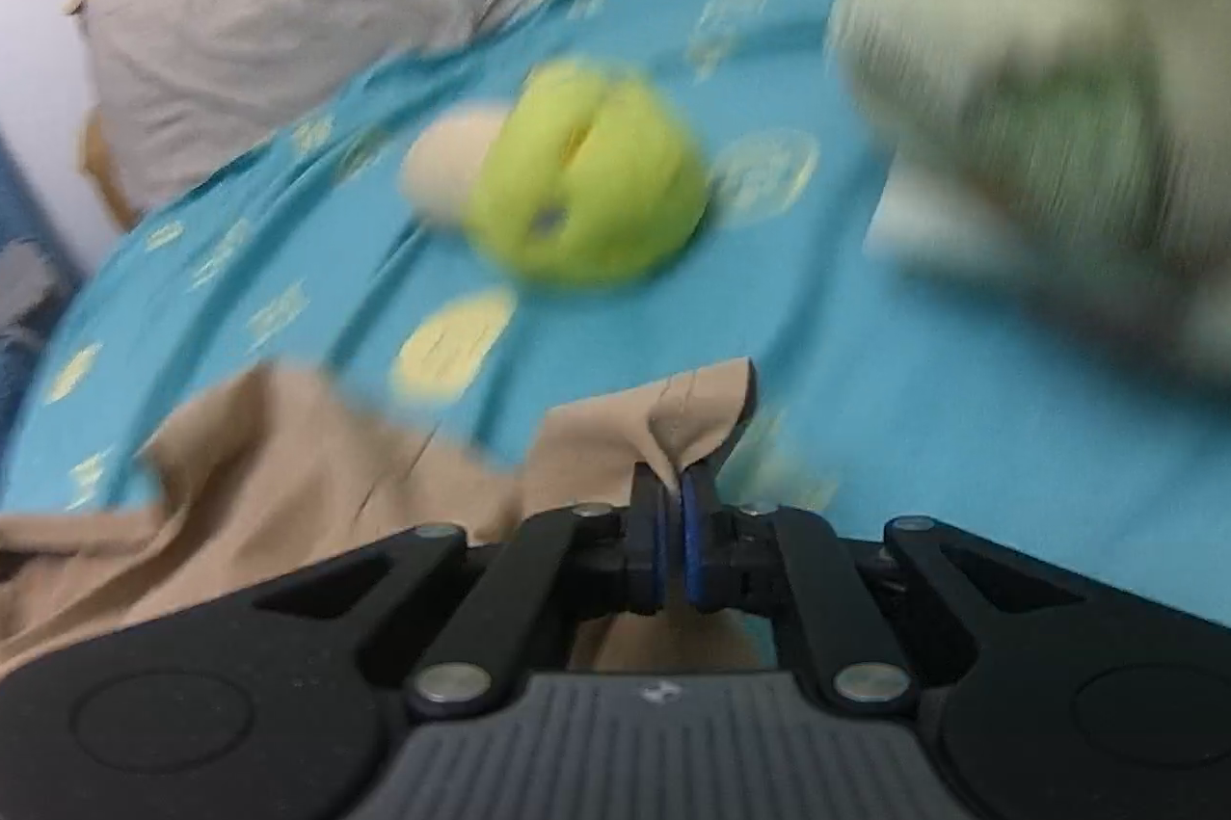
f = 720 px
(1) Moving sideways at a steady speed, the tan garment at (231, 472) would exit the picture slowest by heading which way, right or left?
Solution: Right.
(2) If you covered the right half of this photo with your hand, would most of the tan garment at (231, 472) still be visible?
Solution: Yes.
